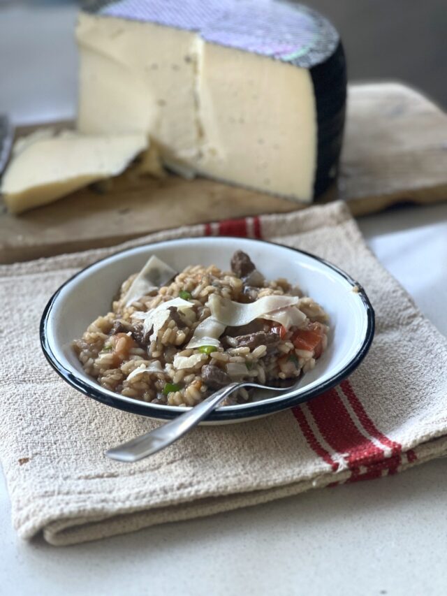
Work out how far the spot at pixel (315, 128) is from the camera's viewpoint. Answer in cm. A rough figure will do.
Estimated at 92 cm.
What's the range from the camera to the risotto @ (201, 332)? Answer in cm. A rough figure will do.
That's 68 cm.
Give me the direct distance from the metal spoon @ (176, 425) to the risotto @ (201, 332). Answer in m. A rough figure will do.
I'd say 0.08 m.
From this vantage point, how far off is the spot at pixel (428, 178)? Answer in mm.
It's about 977 mm away.
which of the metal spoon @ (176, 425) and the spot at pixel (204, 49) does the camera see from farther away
The farther one is the spot at pixel (204, 49).
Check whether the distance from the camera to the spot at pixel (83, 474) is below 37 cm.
no
